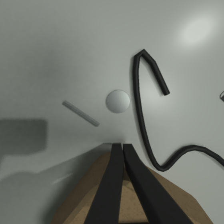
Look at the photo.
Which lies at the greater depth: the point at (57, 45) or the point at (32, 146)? In terms of distance to the camera, between the point at (57, 45) and the point at (32, 146) the larger belongs to the point at (32, 146).
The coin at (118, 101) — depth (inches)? The distance from the camera to the coin at (118, 101) is 4.4 inches.
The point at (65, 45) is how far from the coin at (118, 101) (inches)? In the real scene, the coin at (118, 101) and the point at (65, 45) are separated by 2.5 inches, point to point.
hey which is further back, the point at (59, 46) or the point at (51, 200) Of the point at (59, 46) and the point at (51, 200), the more distant from the viewpoint is the point at (51, 200).
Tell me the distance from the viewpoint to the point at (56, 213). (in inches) The point at (56, 213) has a depth from the camera of 5.3 inches.
